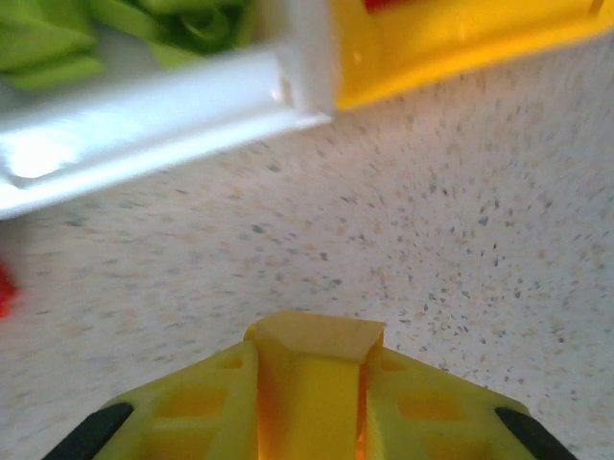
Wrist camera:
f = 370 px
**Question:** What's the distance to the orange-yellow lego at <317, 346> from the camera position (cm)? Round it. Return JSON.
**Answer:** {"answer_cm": 8}

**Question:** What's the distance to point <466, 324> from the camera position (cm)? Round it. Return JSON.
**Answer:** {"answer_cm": 16}

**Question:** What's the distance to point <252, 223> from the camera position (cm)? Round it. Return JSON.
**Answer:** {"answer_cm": 15}

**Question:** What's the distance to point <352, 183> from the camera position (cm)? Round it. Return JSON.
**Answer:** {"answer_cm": 16}

